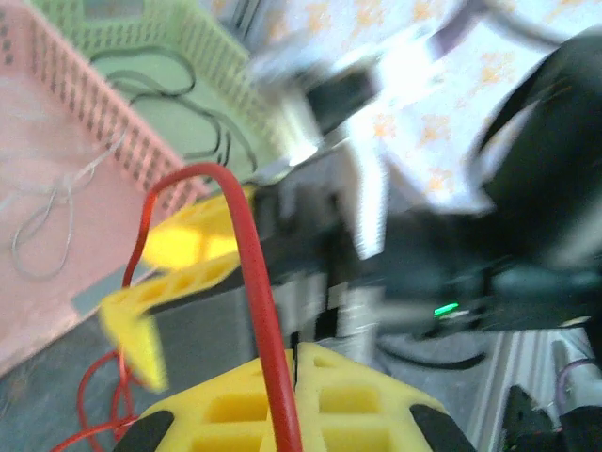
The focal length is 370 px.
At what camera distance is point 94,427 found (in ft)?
0.892

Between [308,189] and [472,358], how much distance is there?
452 millimetres

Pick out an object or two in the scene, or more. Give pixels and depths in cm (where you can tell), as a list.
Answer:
- red cable (254,273)
- green basket (216,47): 50.7 cm

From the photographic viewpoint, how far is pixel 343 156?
0.128 metres

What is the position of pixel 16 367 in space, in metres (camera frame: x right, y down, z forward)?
(-0.207, 0.104, 0.271)

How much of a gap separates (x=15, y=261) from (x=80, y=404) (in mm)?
130

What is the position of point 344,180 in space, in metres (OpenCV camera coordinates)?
(0.018, -0.017, 0.137)

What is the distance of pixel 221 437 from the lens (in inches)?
2.32

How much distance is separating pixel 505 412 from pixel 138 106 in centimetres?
61.0

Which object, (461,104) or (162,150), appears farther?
(461,104)

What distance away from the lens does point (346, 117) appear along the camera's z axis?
0.382ft

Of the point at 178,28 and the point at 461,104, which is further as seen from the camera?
the point at 461,104

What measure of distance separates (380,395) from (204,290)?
6.7 centimetres

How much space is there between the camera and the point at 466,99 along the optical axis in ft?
1.901

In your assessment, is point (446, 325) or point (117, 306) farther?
point (446, 325)

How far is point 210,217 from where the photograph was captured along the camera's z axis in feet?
0.576

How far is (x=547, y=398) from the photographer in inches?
20.94

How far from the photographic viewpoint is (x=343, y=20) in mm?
628
